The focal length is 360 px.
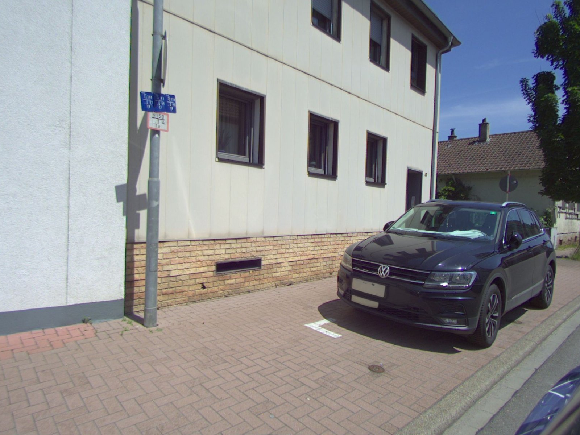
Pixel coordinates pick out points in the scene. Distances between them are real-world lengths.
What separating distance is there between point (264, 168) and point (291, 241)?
4.59ft

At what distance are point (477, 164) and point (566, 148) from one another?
785 cm

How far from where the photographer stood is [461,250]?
419cm

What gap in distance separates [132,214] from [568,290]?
8208mm

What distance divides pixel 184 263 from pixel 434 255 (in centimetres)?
310

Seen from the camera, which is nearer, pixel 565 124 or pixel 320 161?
pixel 320 161

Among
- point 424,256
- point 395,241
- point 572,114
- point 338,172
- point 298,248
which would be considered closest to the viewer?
point 424,256

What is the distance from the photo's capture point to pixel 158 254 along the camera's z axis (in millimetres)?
4547

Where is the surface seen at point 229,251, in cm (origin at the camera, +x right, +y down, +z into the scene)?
(-91, 48, 538)

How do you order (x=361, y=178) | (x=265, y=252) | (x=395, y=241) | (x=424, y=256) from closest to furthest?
(x=424, y=256)
(x=395, y=241)
(x=265, y=252)
(x=361, y=178)

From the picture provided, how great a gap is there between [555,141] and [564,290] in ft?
25.9

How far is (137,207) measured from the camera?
4.32m

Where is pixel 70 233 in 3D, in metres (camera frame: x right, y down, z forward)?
(-2.39, 0.17, 3.79)

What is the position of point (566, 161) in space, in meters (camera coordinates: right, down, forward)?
(9.71, -1.90, 13.22)

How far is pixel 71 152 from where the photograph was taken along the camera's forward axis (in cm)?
376

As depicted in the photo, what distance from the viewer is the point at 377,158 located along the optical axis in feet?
29.4

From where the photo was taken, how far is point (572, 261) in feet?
40.5

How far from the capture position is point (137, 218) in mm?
4333

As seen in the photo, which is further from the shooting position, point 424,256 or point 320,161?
point 320,161

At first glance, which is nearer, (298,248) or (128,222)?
(128,222)

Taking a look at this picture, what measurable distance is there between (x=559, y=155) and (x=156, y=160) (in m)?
14.1

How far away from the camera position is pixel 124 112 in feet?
13.5

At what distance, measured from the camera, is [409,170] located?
10.6 m
